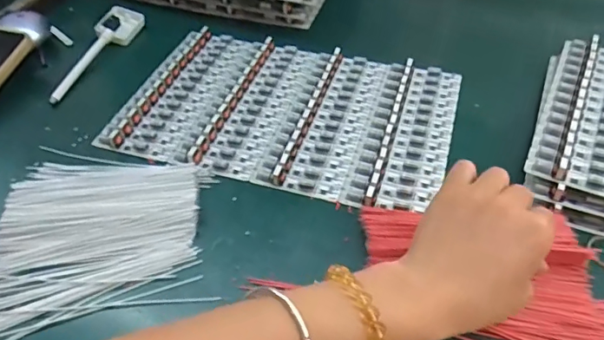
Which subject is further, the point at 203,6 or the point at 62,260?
the point at 203,6

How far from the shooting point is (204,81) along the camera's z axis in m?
0.477

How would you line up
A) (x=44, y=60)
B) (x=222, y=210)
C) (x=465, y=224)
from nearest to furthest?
(x=465, y=224)
(x=222, y=210)
(x=44, y=60)

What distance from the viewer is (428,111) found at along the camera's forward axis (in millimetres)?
450

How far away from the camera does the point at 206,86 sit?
0.474m

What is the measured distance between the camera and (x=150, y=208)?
37.4 centimetres

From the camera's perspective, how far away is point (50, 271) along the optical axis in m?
0.349

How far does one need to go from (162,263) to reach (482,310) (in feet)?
0.698

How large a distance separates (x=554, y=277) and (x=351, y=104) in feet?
0.728

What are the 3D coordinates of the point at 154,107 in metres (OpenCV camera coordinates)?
(-0.132, -0.056, 0.445)

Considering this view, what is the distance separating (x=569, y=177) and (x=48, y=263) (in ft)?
1.244

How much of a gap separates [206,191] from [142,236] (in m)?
0.059

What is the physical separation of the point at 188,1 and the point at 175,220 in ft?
0.985

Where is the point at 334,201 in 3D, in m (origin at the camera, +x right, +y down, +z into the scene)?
(0.025, 0.024, 0.383)

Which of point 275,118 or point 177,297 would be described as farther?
point 275,118

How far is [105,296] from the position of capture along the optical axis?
0.337 metres

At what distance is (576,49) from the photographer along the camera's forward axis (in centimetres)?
45.8

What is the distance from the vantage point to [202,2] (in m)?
0.559

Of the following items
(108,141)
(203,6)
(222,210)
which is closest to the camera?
(222,210)

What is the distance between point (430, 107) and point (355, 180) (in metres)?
0.115

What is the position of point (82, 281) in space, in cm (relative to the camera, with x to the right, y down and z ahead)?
(-15.1, 7.7, 34.1)

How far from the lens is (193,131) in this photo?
1.433ft

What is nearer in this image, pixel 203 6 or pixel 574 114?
pixel 574 114
